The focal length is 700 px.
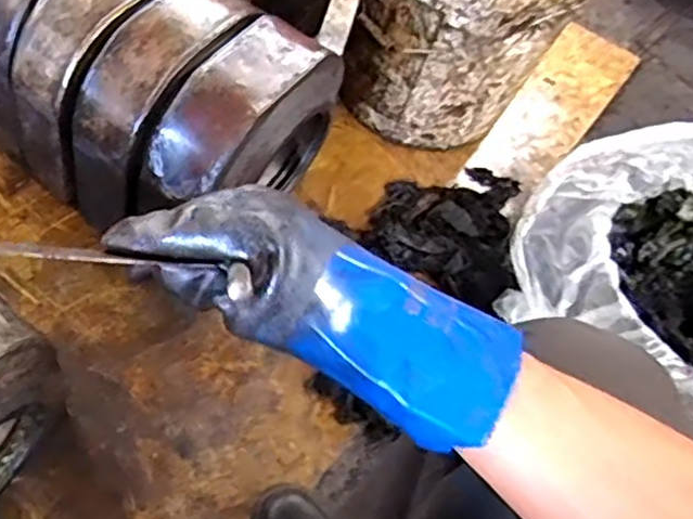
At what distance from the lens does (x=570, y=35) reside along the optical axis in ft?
4.576

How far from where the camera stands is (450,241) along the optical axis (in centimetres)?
104.0

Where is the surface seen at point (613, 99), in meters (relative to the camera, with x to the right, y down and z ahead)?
(0.453, -0.289, 1.361)

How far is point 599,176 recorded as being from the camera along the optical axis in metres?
0.965

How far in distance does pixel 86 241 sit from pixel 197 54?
33.1cm

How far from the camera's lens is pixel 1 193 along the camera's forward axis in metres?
0.912

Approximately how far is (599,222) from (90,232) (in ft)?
2.130

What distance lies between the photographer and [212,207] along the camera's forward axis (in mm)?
377

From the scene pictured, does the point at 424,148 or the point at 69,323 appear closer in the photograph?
the point at 69,323

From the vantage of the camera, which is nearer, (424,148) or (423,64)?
(423,64)

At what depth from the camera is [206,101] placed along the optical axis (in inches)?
28.08

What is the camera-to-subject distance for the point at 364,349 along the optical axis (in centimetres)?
38.3

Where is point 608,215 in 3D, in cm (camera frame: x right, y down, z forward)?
(30.3, -5.7, 93.8)

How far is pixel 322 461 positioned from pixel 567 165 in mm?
482

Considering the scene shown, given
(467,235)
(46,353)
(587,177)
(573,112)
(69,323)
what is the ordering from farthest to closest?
1. (573,112)
2. (467,235)
3. (587,177)
4. (69,323)
5. (46,353)

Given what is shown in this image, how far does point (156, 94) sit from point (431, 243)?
0.457 m

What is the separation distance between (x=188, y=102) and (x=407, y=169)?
1.645 ft

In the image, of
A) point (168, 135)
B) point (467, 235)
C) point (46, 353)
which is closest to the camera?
point (46, 353)

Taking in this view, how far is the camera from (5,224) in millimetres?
898

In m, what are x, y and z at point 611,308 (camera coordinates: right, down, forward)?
(0.286, 0.052, 0.887)

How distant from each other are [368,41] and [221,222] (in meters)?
0.752

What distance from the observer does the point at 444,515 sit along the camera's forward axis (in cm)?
47.9

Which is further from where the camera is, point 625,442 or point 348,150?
point 348,150
